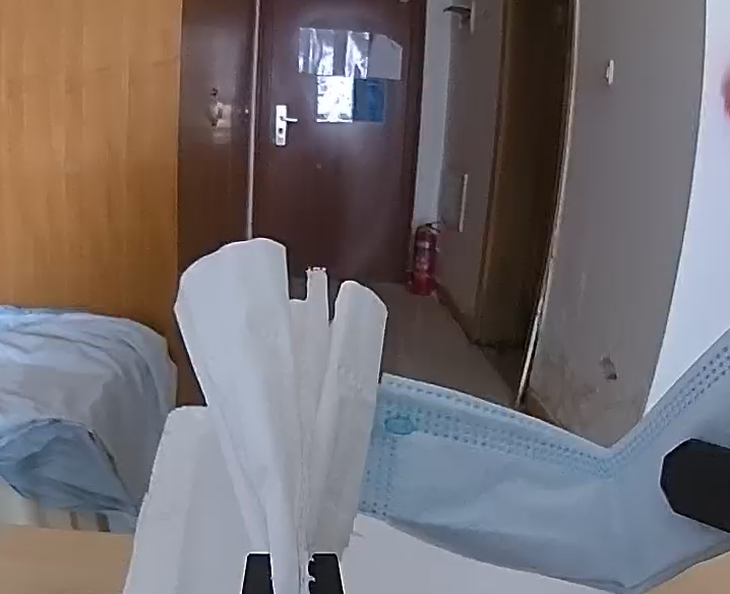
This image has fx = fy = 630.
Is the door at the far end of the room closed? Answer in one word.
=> Yes
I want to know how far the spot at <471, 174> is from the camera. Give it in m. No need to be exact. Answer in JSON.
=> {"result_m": 3.3}
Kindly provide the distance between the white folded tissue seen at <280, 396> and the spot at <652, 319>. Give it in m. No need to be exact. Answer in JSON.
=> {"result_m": 1.7}
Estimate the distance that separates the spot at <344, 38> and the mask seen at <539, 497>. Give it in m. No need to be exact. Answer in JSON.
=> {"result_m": 3.9}
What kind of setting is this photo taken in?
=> It is taken indoors, in a room with a bed that looks toward a short entryway and a door.
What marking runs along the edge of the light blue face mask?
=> Rows of small dotted, embossed marks run along its edge.
